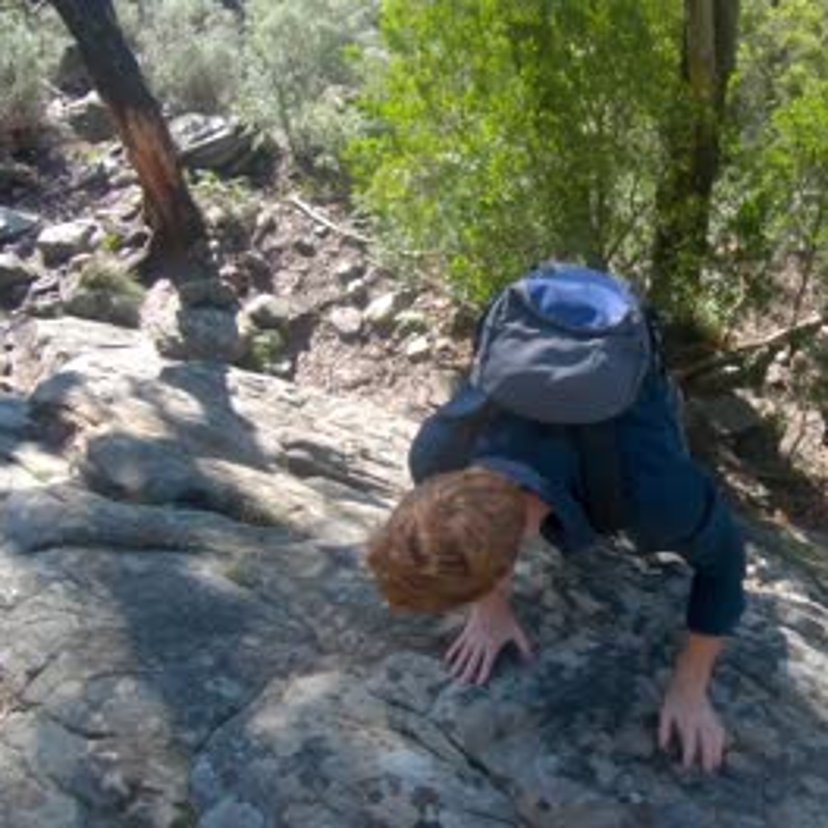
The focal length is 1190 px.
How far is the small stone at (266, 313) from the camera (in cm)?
722.7
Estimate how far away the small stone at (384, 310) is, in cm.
747.1
